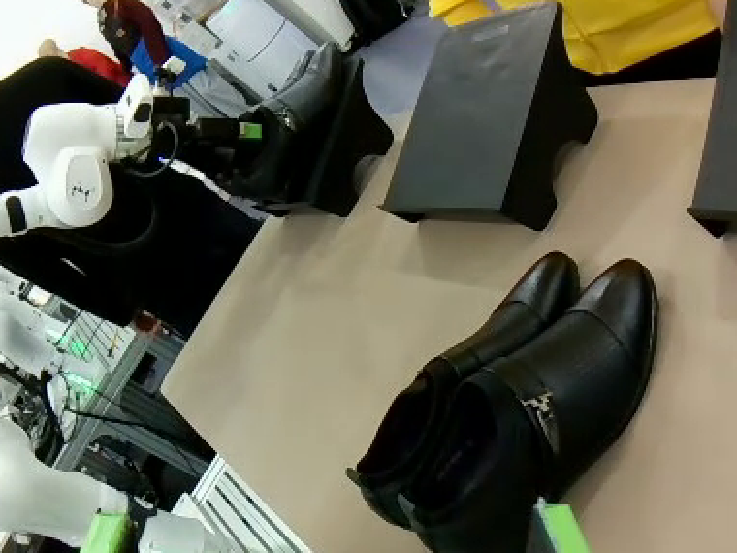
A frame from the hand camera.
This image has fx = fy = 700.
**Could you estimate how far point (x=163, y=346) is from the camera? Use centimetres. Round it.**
Approximately 204cm.

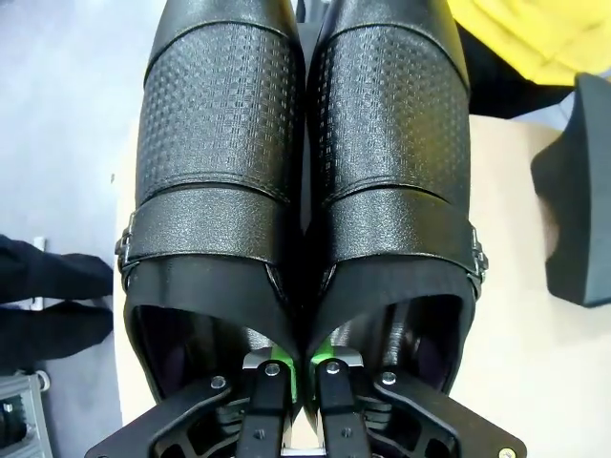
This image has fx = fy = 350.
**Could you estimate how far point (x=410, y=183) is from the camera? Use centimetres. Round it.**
Approximately 11cm.

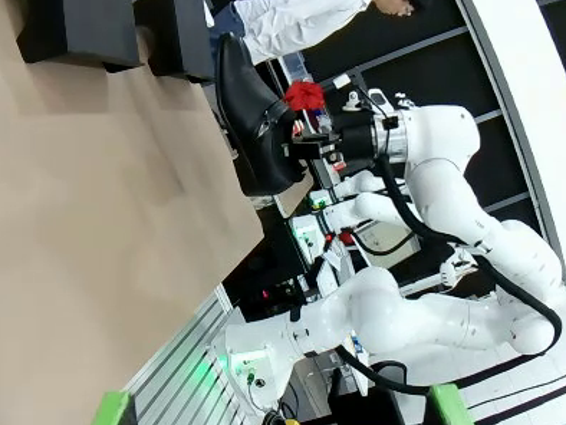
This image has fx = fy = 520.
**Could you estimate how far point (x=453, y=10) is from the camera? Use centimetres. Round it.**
Approximately 409cm.

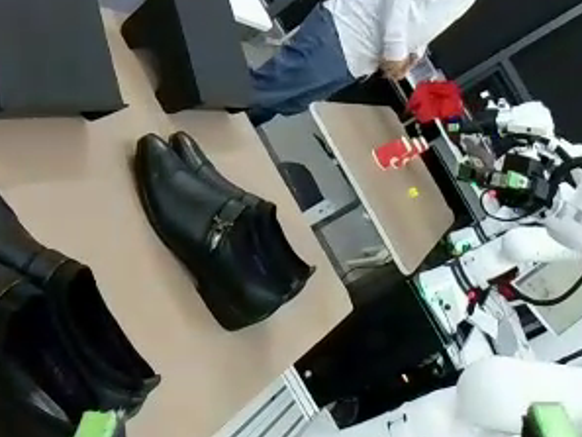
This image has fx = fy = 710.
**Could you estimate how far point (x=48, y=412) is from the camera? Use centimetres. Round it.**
Approximately 46cm.

